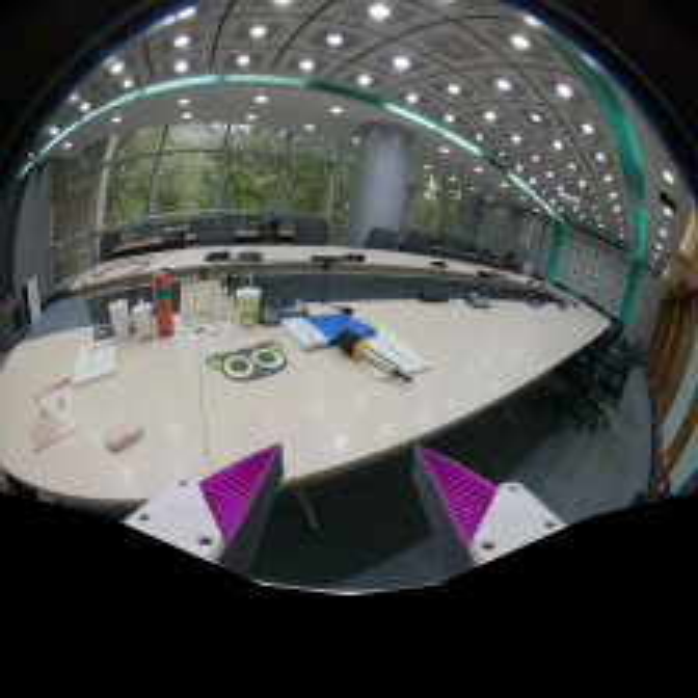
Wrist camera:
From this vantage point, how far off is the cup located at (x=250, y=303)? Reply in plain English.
The cup located at (x=250, y=303) has a depth from the camera of 87.6 centimeters.
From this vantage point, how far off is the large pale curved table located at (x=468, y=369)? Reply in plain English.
The large pale curved table located at (x=468, y=369) has a depth from the camera of 90.7 centimeters.
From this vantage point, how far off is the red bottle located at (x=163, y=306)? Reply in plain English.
The red bottle located at (x=163, y=306) has a depth from the camera of 74.0 centimeters.
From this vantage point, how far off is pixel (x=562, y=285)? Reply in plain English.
Pixel (x=562, y=285) has a depth from the camera of 698.7 centimeters.
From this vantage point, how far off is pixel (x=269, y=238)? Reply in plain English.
Pixel (x=269, y=238) has a depth from the camera of 309.7 centimeters.
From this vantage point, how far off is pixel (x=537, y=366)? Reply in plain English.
Pixel (x=537, y=366) has a depth from the camera of 103.3 centimeters.
